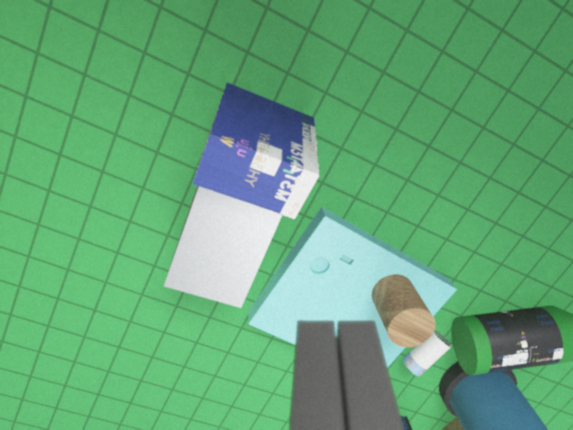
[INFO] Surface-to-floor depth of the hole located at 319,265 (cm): 0.5
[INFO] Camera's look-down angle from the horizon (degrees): 65
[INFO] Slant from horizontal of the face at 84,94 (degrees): 0
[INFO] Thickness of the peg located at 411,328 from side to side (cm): 4.4
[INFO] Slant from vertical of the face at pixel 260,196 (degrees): 75
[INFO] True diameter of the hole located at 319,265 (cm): 2.0
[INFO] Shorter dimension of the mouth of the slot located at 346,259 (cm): 0.7
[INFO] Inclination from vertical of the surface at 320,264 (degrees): 89
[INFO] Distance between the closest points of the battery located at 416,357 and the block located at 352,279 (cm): 1.9
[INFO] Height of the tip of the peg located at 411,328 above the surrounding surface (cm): 5.6
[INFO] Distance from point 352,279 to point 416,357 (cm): 13.6
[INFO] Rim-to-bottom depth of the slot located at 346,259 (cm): 0.5
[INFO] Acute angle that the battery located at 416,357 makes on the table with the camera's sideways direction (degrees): 53
